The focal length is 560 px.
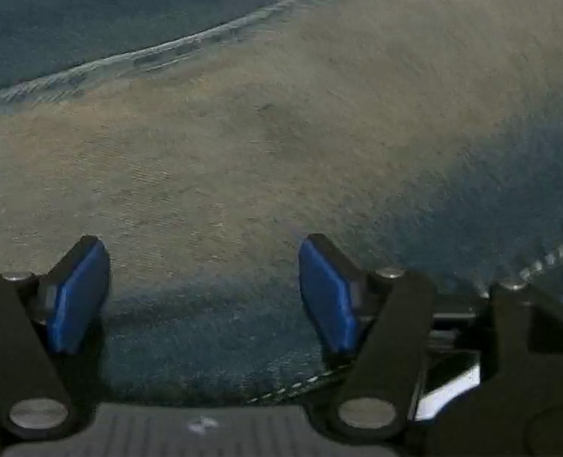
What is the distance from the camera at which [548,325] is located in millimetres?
90

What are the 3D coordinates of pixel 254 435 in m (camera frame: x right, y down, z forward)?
(-0.002, 0.025, 0.063)

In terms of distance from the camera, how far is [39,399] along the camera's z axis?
0.07 metres

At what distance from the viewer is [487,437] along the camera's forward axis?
6.1 cm

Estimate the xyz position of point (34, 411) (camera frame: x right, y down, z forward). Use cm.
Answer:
(-3.0, 2.4, 6.3)

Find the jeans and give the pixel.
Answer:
(194, 79)

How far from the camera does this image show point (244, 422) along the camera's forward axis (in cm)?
6.6

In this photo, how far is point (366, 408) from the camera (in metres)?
0.07

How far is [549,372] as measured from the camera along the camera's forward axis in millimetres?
72

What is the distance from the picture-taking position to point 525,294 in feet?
0.32

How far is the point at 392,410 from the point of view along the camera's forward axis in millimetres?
68
